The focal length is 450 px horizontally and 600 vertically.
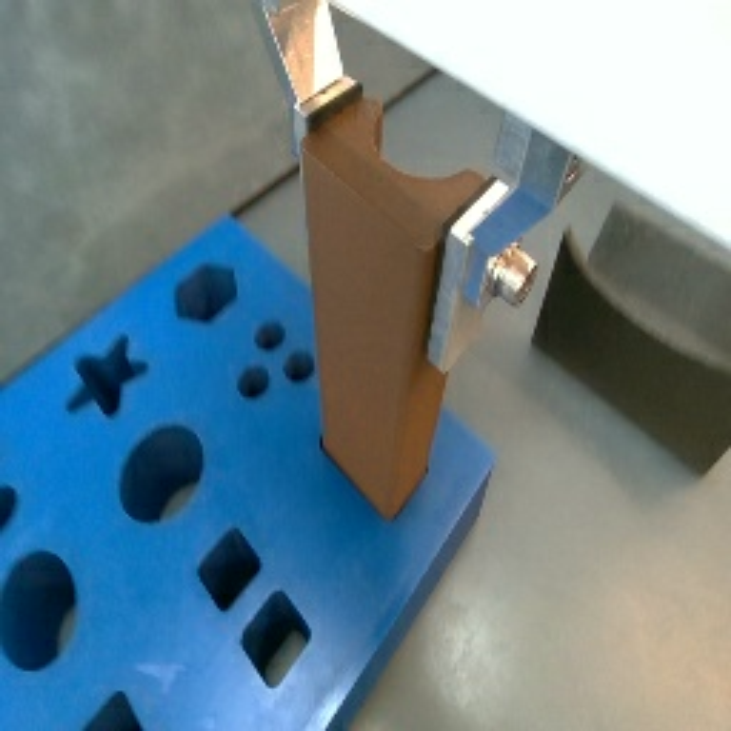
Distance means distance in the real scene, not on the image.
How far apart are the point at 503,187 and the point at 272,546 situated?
15.4 centimetres

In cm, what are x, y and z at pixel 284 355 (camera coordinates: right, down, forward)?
(-4.2, -0.6, 26.1)

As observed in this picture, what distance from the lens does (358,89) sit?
0.140m

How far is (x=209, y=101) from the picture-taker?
387mm

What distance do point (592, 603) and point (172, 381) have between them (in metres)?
0.247

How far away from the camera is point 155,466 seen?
253 mm

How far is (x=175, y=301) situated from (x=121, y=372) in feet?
0.155

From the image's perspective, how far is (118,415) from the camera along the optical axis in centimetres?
24.5

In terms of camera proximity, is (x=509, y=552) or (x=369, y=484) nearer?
(x=369, y=484)

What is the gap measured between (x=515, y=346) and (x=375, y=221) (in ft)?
0.754

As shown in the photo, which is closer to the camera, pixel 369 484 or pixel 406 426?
pixel 406 426

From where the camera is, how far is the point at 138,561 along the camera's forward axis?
0.205 meters

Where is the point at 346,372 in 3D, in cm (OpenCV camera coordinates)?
(-0.4, 0.1, 17.2)

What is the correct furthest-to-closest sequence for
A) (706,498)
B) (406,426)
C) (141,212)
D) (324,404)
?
1. (141,212)
2. (706,498)
3. (324,404)
4. (406,426)

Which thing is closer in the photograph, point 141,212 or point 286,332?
point 286,332

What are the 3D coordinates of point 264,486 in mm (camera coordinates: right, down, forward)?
(-46, 44, 222)

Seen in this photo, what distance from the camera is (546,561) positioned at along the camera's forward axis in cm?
24.7

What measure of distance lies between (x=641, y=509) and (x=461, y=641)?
0.124 m

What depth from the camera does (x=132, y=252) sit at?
358 mm

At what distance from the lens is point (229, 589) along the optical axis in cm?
23.5

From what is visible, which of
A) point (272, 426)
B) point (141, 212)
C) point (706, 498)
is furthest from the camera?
point (141, 212)

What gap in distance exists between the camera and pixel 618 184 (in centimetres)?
40.7

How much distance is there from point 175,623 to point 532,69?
20.0 cm
